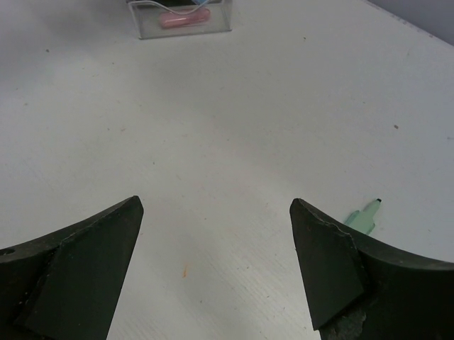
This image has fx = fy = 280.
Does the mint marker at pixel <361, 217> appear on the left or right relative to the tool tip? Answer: Right.
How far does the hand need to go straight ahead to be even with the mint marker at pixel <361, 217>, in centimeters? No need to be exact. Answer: 8 centimeters.
